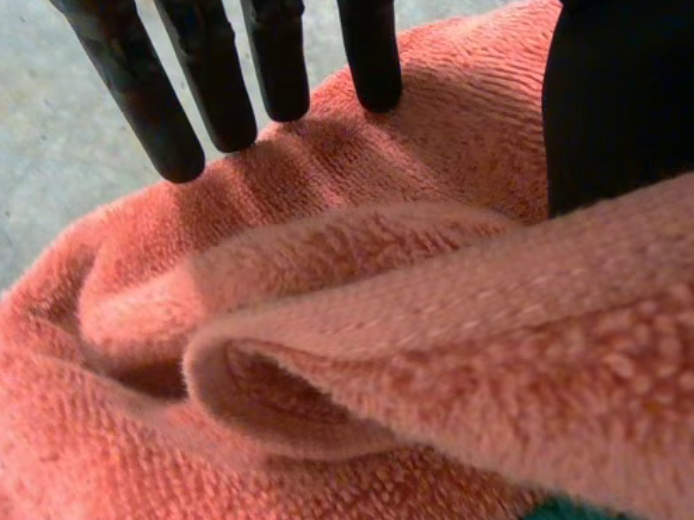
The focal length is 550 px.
From the camera, how far is the point at (4, 227)?
A: 440 millimetres
B: 140 millimetres
C: 248 millimetres
D: 780 millimetres
A: 440 millimetres

From the camera, how far is the point at (32, 97)?
A: 218 millimetres
B: 55 millimetres
C: 436 millimetres
D: 109 millimetres
C: 436 millimetres

From the camera, how far is the point at (111, 121)?
A: 781 millimetres
B: 446 millimetres
B: 446 millimetres

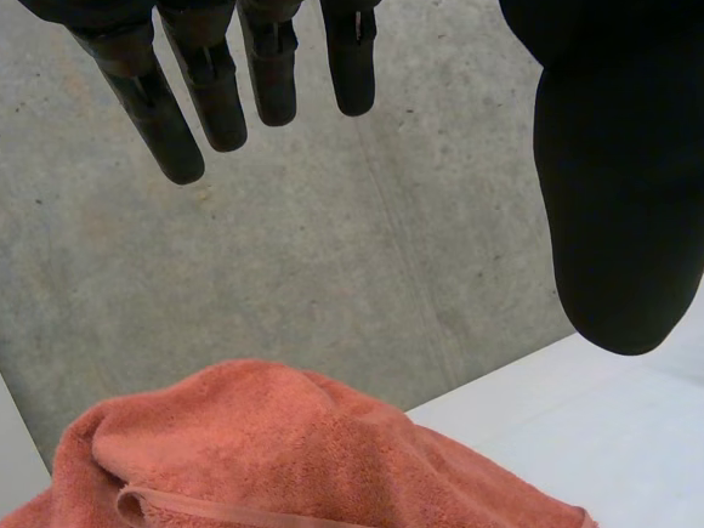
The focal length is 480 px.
From the camera, how far is the point at (16, 341)?
A: 625 millimetres
B: 392 millimetres
A: 625 millimetres

From the camera, how far is the point at (688, 328)?
A: 642 millimetres
B: 308 millimetres
A: 642 millimetres

From the camera, how far is the point at (654, 516)?
A: 364 millimetres
B: 2042 millimetres
C: 1149 millimetres
D: 646 millimetres
A: 364 millimetres

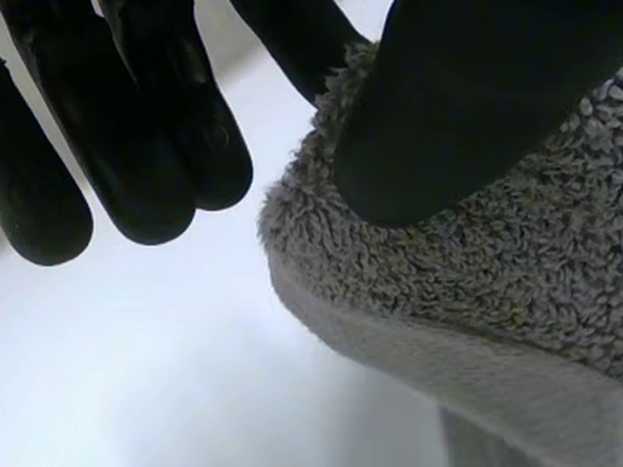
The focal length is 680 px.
From the camera, how far is the point at (166, 448)?
A: 156 millimetres
B: 73 millimetres
C: 34 millimetres
D: 334 millimetres
D: 334 millimetres

From the camera, how far is the point at (122, 438)?
A: 920 millimetres
B: 355 millimetres
C: 571 millimetres
D: 1480 millimetres
B: 355 millimetres

From the camera, how far is the point at (47, 462)?
A: 367 millimetres
B: 231 millimetres
A: 367 millimetres

